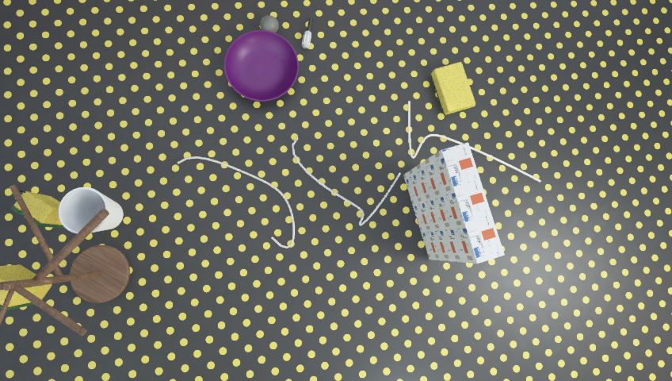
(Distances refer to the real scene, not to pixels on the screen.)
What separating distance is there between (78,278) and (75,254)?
0.140 m

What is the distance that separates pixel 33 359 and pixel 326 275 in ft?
2.065

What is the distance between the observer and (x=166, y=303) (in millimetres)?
1008

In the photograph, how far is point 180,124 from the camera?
105.7cm

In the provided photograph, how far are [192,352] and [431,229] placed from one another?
0.572 meters

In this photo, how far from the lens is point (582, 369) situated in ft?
3.521

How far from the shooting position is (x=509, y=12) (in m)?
1.165

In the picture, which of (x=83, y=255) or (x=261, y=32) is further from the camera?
(x=261, y=32)

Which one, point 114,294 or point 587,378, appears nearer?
point 114,294

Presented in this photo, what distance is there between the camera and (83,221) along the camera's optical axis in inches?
30.90

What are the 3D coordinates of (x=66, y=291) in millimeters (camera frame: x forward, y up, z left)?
(992, -214, 572)

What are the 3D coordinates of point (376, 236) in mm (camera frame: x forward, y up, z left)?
(1067, -106, -91)

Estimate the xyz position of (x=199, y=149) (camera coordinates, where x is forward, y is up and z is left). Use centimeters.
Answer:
(105.4, 9.2, 30.8)

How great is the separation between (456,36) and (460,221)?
1.800 ft

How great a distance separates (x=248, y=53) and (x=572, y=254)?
89.2cm

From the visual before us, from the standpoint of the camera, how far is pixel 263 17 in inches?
42.07

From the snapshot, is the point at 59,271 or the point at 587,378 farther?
the point at 587,378

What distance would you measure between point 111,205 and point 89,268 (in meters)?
0.309

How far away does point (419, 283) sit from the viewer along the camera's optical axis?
106.3cm

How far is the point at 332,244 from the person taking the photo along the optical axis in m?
1.056

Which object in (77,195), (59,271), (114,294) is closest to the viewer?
(77,195)

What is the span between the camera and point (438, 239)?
96.2 centimetres

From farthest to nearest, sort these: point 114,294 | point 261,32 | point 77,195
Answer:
point 261,32
point 114,294
point 77,195
